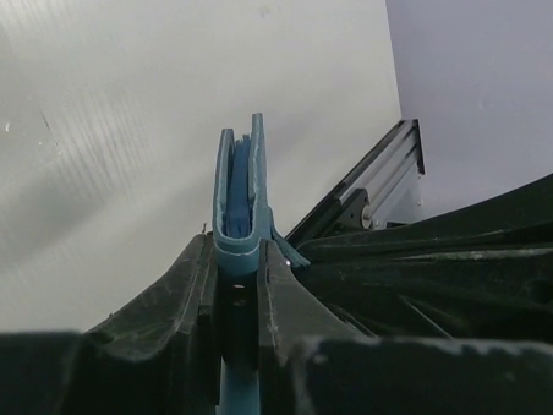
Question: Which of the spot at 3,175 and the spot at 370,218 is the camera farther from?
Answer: That would be the spot at 370,218.

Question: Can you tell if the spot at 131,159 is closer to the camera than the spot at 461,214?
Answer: no

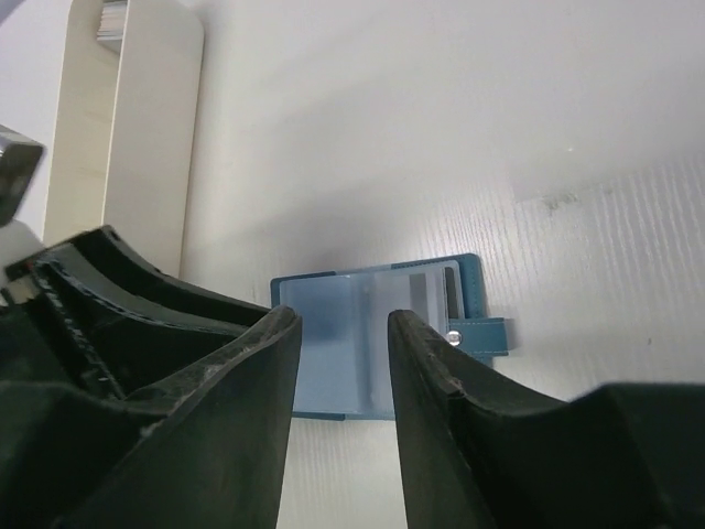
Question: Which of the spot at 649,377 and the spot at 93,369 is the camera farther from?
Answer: That would be the spot at 649,377.

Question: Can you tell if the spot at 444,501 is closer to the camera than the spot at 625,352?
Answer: yes

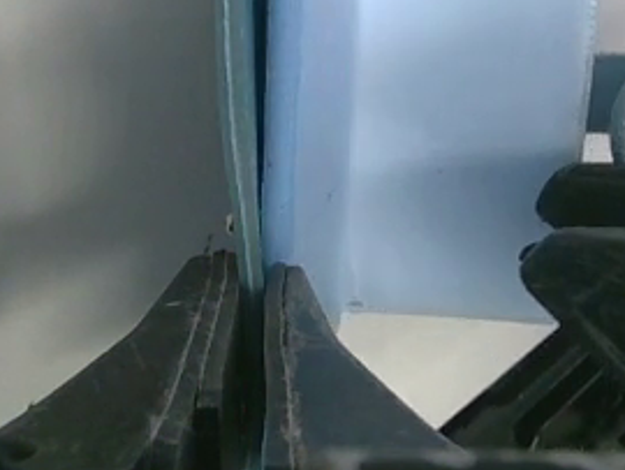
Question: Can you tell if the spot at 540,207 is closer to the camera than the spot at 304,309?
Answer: no

